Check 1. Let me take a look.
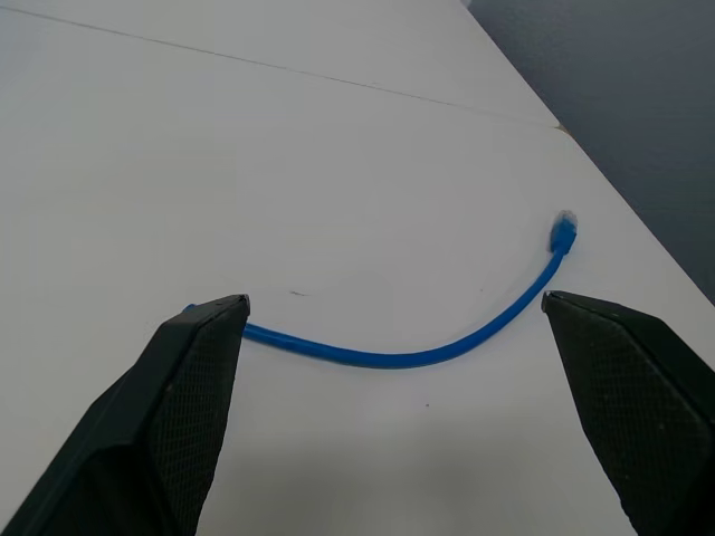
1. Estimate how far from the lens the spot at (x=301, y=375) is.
~15.7 cm
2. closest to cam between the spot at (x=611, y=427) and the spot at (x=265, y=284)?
the spot at (x=611, y=427)
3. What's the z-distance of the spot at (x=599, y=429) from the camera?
~8.0 cm
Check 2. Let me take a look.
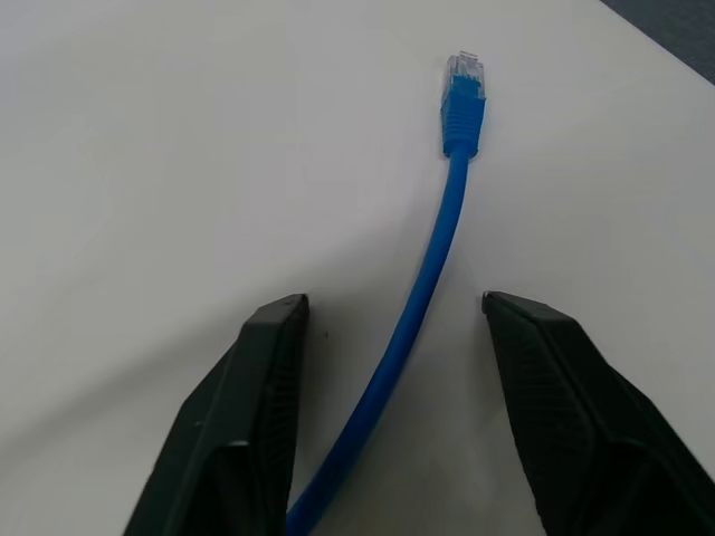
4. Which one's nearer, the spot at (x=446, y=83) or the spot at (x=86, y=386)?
the spot at (x=86, y=386)
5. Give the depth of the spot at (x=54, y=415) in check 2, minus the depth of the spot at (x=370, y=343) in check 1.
-8.2 cm
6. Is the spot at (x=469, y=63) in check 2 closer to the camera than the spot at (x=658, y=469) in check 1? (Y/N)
N
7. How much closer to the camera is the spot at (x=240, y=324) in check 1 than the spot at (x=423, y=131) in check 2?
2.5 cm
